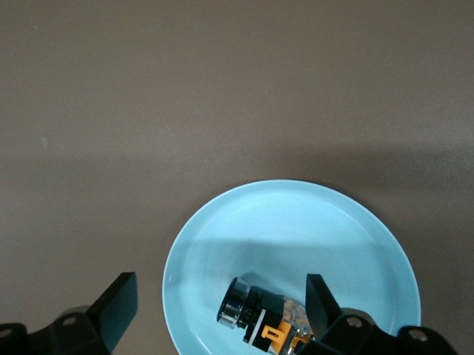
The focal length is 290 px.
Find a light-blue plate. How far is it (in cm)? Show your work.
Position in the image: (272, 232)
Opposite edges: (163, 282), (400, 246)
Size in the image = sqrt((400 - 163)**2 + (282 - 246)**2) = 240 px
Actual size ~ 17.5 cm
Depth = focal length * actual size / size in the image = 290 * 17.5 / 240 = 21.1 cm
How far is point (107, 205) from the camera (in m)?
0.249
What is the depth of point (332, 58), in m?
0.208
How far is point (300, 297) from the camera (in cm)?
22.2
